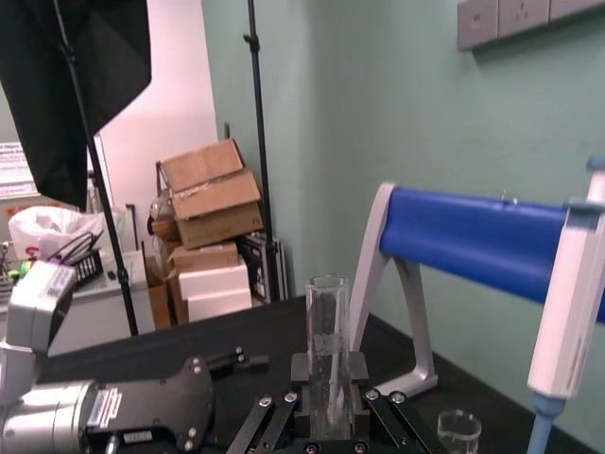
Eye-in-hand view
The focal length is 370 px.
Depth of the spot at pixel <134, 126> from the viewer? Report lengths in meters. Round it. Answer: Approx. 2.39 m
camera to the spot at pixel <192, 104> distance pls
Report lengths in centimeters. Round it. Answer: Approx. 251 cm
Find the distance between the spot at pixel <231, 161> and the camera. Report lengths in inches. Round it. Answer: Approx. 70 in
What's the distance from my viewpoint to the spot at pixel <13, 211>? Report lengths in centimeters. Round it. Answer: Approx. 150 cm
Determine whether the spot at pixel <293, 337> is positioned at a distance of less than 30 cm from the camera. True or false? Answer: False
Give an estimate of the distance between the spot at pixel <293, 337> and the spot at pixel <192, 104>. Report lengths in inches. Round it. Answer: Approx. 89 in
